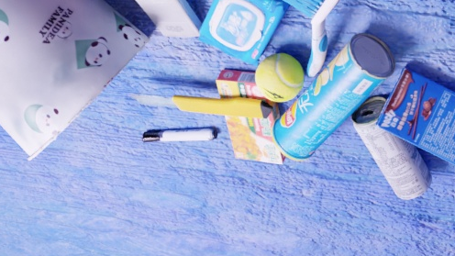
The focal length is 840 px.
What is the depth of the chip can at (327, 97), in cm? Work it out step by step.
Edge pixels: (280, 147), (385, 43)
Real span across the view ≈ 19.7 cm
Apparent span = √((385 - 280)² + (147 - 43)²) = 148 px
Distance from the camera = focal length · real span / apparent span = 840 · 19.7 / 148 = 111.8 cm
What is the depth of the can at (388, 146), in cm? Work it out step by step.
Edge pixels: (363, 103), (420, 195)
Real span across the view ≈ 14.9 cm
Apparent span = √((420 - 363)² + (195 - 103)²) = 108 px
Distance from the camera = focal length · real span / apparent span = 840 · 14.9 / 108 = 115.9 cm
